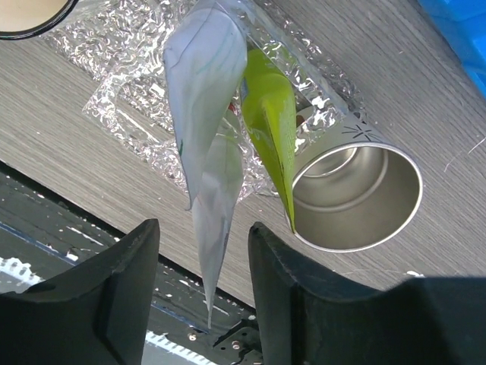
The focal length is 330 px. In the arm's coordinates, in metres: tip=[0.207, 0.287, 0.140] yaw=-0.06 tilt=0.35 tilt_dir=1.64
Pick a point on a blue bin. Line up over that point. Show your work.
Blue bin: pixel (485, 26)
Where the gripper would land: (211, 128)
Gap right in the image: about 0.139 m
Gap up in the image: about 0.078 m
Image right, in the arm's axes = (cos(yaw), sin(yaw)) = (cos(-0.06), sin(-0.06)) = (0.998, -0.060)
Image up, in the arm's axes = (-sin(yaw), cos(yaw)) = (0.060, 0.998)
Move = gap right * image right + gap up * image up = 0.139 * (0.998, -0.060) + 0.078 * (0.060, 0.998) = (0.143, 0.070) m
New position = tip + move = (0.207, 0.287) + (0.143, 0.070) = (0.350, 0.357) m
Distance to move = sqrt(0.143^2 + 0.070^2) = 0.159 m
Lined up before moving (within 0.02 m)? 0.159 >= 0.02, so no
